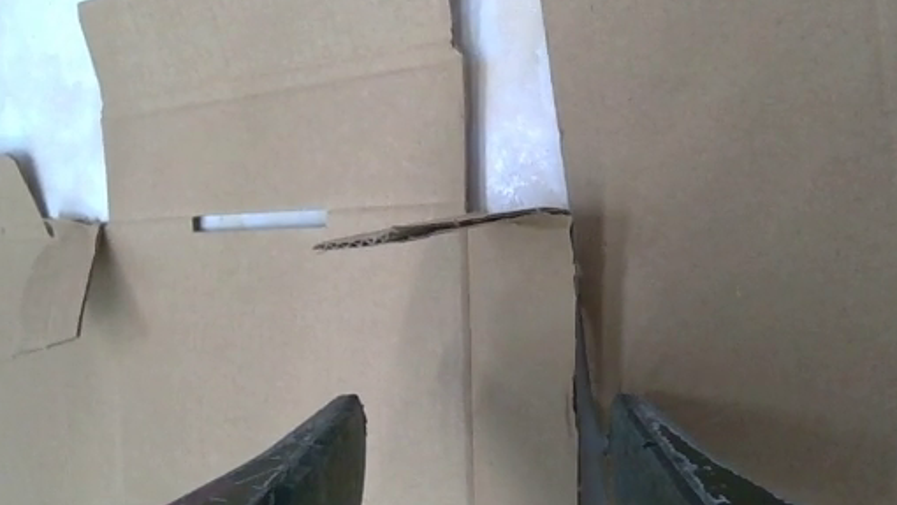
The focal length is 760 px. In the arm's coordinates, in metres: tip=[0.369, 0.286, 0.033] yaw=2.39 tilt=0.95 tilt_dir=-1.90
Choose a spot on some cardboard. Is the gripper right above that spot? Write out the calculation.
Cardboard: at (76, 363)
Where the gripper would land: (526, 400)
Error right in the image ~ -0.164 m
Error up in the image ~ -0.002 m
Image right, in the arm's axes = (cos(yaw), sin(yaw)) = (cos(2.39), sin(2.39)) = (-0.731, 0.683)
Image up, in the arm's axes = (-sin(yaw), cos(yaw)) = (-0.683, -0.731)
Move = error right * image right + error up * image up = -0.164 * (-0.731, 0.683) + (-0.002) * (-0.683, -0.731) = (0.121, -0.111) m
New position = tip + move = (0.369, 0.286) + (0.121, -0.111) = (0.490, 0.175) m
Distance to move = sqrt(0.121**2 + (-0.111)**2) = 0.164 m
Lined up (within 0.02 m)? 0.164 >= 0.02, so no
